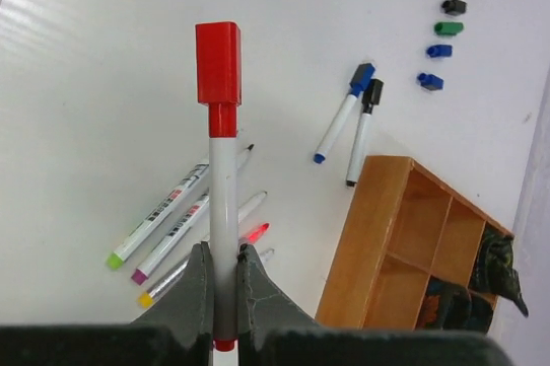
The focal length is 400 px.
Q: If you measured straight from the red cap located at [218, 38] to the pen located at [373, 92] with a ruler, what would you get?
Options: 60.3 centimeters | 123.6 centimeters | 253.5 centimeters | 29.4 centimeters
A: 29.4 centimeters
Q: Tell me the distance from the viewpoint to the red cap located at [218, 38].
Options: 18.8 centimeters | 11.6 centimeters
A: 11.6 centimeters
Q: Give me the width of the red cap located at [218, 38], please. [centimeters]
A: 1.3 centimeters.
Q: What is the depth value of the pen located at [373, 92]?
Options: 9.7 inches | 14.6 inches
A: 14.6 inches
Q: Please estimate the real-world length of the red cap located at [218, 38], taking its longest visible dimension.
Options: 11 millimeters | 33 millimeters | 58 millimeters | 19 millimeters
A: 33 millimeters
